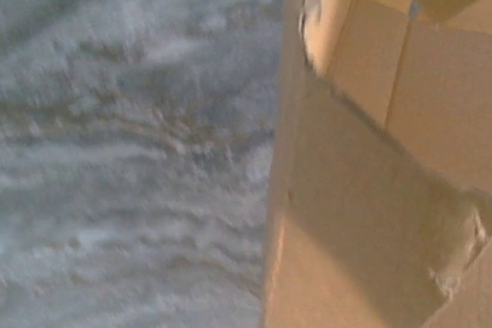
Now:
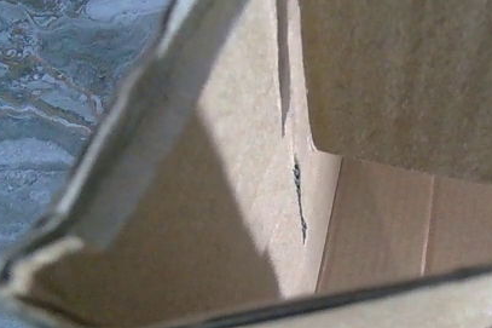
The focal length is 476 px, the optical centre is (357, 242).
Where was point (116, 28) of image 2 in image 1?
[166, 66]
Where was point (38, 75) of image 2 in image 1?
[119, 102]
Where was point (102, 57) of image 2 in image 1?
[159, 85]
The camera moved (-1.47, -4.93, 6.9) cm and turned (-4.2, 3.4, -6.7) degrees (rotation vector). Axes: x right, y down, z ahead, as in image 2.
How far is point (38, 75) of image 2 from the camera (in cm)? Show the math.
Same point in image 1: (119, 102)
Lens distortion: too large to triangulate
Estimated depth ≈ 18.2 cm
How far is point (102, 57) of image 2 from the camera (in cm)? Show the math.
Same point in image 1: (159, 85)
Lens distortion: small
Corrected for the turn = (159, 85) rotated by (4.2, -3.4, 6.7) degrees = (142, 15)
Shift in y = 15 - 57 = -42 px
Pixels from centre = 15 - 242 = -227 px
Depth = (focal length · move down - pixels from centre · move ahead) / shift = (476 · (-4.93) - (-227) · 6.9) / (-42) = (-2346.68 - (-1566.3)) / (-42) = -780.38 / (-42) = 18.6 cm
